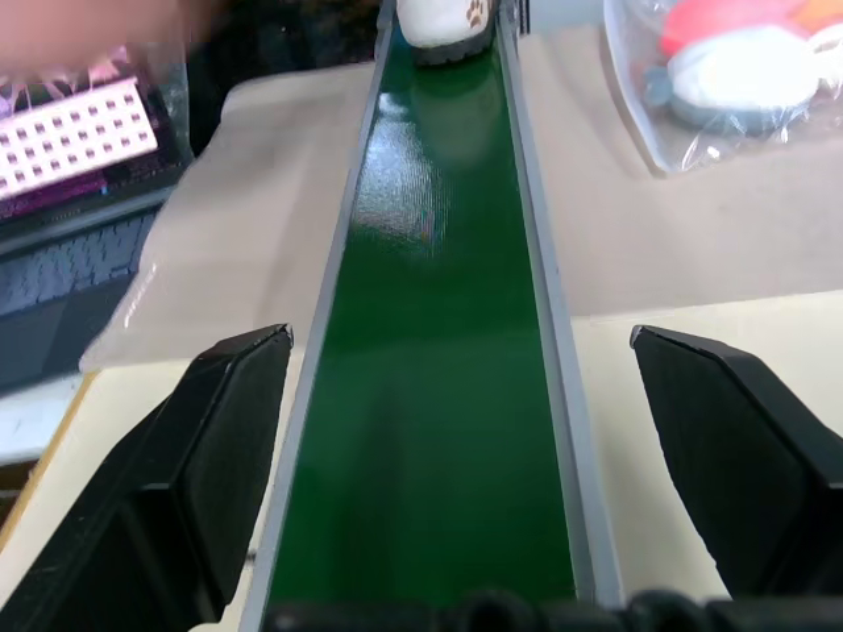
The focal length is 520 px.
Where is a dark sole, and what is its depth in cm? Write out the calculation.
Location: (449, 53)
Opposite edges: (414, 63), (493, 30)
Size in the image = √((493 − 414)² + (63 − 30)²) = 86 px
True size ≈ 5.4 cm
Depth = focal length × true size ÷ size in the image = 520 × 5.4 ÷ 86 = 32.7 cm
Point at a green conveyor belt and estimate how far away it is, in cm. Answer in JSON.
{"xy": [426, 499], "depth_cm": 12.2}
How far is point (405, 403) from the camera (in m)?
0.142
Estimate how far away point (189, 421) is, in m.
0.065
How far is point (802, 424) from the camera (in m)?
0.064
